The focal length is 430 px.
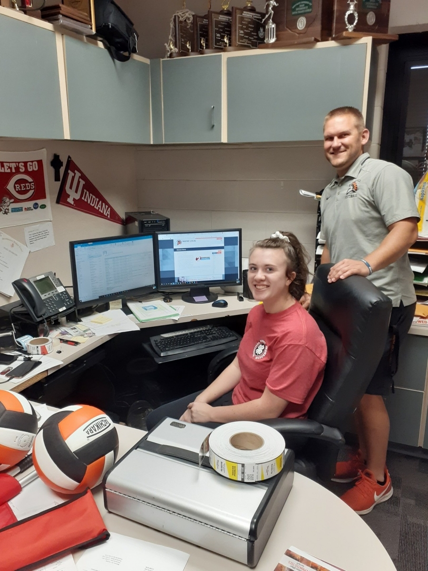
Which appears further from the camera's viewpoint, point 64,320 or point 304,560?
point 64,320

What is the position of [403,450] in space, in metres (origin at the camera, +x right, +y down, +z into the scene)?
(1.05, 0.91, 2.37)

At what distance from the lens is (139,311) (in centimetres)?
234

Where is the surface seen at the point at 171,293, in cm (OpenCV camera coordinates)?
(-26, 5, 268)

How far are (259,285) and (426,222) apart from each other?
1226 millimetres

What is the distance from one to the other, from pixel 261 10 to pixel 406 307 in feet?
6.43

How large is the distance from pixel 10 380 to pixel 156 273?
1123 millimetres

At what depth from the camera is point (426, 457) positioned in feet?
7.61

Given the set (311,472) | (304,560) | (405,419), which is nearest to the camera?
(304,560)

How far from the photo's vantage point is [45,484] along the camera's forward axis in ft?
3.31

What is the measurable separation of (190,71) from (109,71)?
18.7 inches

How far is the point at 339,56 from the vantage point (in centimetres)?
216

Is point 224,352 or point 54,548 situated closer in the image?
point 54,548

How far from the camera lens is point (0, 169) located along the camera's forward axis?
2141mm

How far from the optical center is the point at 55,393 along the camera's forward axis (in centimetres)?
228

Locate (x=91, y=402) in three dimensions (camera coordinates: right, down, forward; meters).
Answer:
(-0.69, 0.66, 2.41)

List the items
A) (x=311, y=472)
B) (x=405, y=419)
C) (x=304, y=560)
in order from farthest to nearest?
(x=405, y=419), (x=311, y=472), (x=304, y=560)

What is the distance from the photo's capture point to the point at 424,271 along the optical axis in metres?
2.29

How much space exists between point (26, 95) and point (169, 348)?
4.28 feet

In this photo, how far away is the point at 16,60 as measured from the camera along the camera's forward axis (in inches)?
69.1

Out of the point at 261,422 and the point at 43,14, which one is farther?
the point at 43,14

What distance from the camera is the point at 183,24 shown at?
2.45m

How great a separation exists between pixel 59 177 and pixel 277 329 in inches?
66.9
